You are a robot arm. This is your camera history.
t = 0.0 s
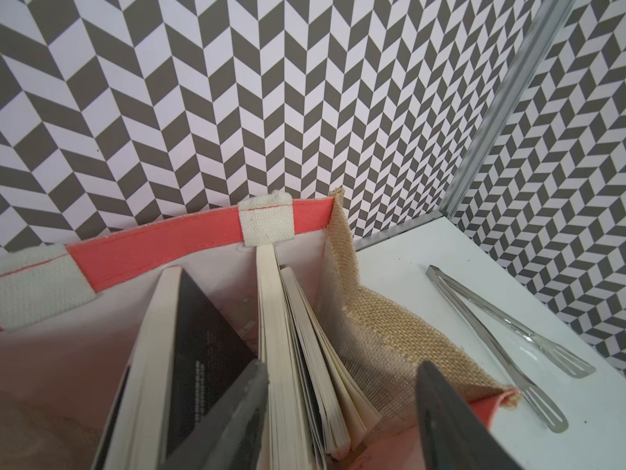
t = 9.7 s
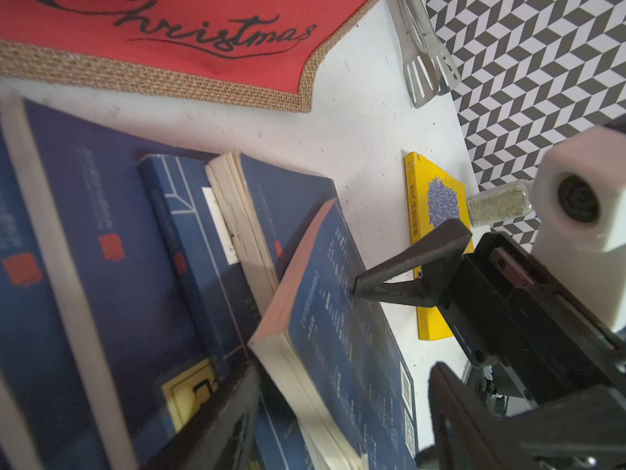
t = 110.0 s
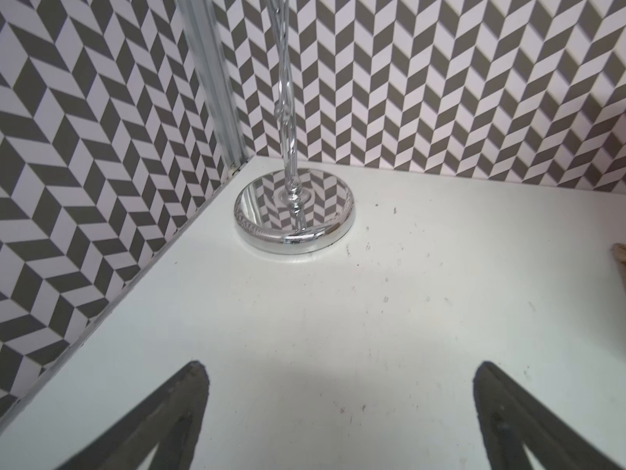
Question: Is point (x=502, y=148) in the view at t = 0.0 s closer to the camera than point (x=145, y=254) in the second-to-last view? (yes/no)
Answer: No.

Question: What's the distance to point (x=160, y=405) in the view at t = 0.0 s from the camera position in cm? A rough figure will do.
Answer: 12

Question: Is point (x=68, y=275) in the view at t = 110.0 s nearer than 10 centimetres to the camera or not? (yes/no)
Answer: No.

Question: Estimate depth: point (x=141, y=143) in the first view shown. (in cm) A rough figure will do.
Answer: 24

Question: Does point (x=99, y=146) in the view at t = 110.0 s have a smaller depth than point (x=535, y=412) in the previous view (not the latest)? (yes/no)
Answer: No.

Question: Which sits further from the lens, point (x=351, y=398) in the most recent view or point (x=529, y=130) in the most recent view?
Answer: point (x=529, y=130) in the most recent view

